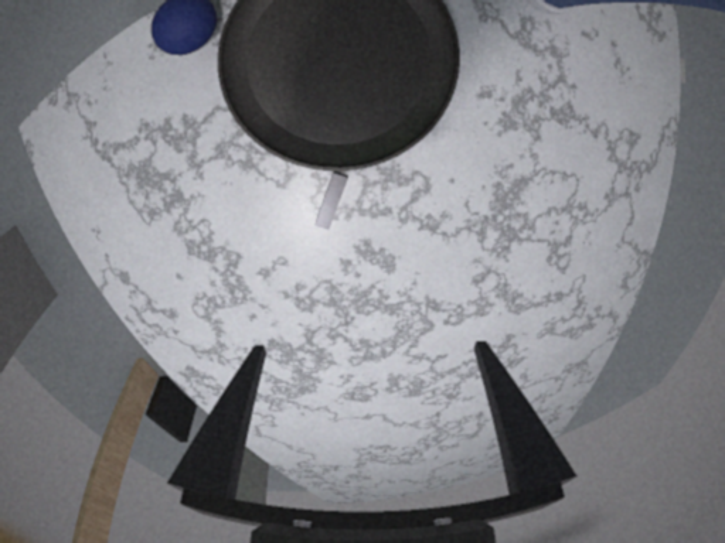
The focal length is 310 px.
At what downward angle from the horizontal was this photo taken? 55°.
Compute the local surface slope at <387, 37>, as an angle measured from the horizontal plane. 0°.
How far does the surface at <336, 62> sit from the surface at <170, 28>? 16.5 cm.
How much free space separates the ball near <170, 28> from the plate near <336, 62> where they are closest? 0.7 cm.
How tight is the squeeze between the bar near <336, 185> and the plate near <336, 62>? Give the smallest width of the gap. 0.9 cm.
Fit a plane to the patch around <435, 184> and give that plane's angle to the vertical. 90°.
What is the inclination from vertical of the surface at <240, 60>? 66°.
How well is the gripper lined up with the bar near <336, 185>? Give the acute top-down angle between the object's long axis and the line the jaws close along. 67°.
